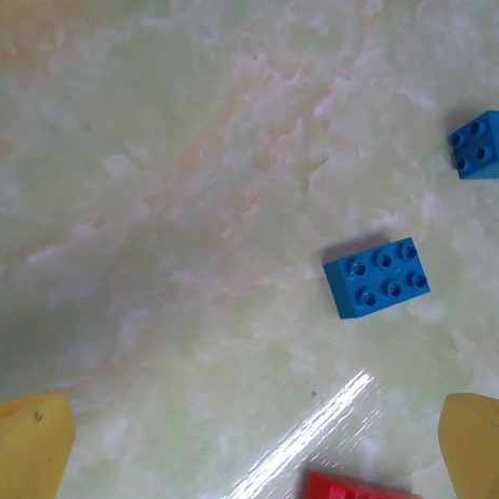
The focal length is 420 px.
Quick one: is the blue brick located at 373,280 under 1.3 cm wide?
nope

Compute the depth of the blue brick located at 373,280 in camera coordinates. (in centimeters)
22.0 cm

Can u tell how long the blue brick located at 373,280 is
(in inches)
2.0 in

